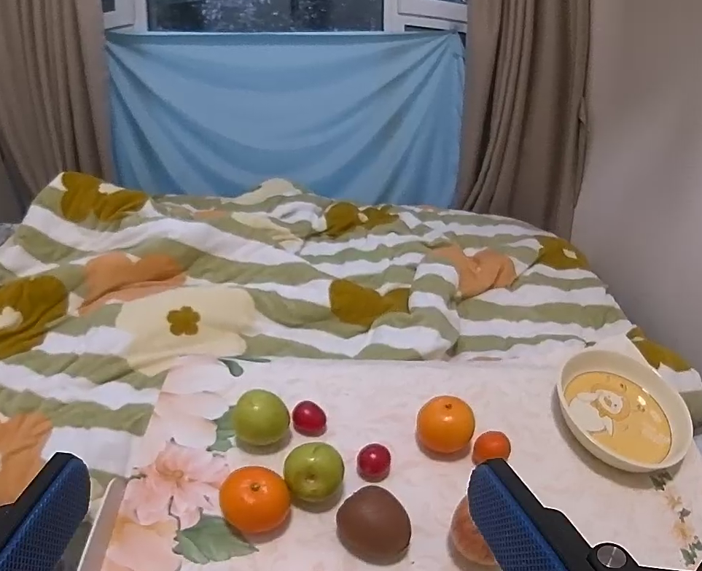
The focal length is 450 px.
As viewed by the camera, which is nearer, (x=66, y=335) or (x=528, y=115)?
(x=66, y=335)

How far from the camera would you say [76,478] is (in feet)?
0.28

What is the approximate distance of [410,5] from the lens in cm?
138.7

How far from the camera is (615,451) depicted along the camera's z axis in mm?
418

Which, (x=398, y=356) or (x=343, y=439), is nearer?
(x=343, y=439)

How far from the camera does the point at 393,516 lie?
317mm

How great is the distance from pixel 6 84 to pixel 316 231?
1.24 meters

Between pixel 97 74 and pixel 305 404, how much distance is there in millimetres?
1370

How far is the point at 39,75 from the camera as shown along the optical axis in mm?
1127

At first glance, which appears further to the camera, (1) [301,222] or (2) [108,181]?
(2) [108,181]

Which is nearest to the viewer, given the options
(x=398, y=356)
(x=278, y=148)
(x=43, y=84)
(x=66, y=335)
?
(x=398, y=356)

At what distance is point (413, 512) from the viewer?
0.36 m

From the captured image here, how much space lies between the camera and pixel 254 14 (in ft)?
4.47

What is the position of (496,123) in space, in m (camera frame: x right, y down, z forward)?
(0.519, -0.568, 1.450)

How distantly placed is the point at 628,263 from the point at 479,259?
528 millimetres

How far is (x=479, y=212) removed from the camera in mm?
1626

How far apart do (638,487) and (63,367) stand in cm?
94.8

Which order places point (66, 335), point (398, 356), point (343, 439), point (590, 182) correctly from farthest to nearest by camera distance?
1. point (590, 182)
2. point (66, 335)
3. point (398, 356)
4. point (343, 439)

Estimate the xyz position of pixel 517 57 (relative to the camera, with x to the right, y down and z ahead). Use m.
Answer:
(0.579, -0.768, 1.301)

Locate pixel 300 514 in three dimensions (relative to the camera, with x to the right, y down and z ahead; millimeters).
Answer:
(-39, 196, 349)

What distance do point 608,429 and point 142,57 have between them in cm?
170.5

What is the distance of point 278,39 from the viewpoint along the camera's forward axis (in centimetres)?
140.7

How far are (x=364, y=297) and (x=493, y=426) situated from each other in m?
0.51
